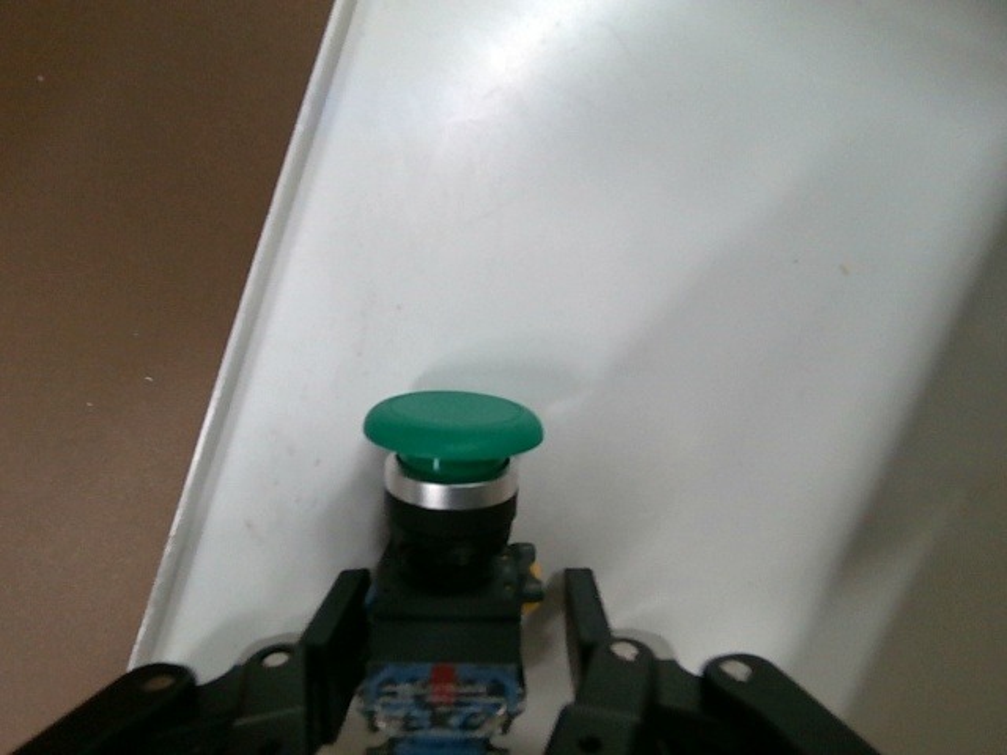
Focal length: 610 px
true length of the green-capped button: 0.03 m.
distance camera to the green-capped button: 0.12 m.
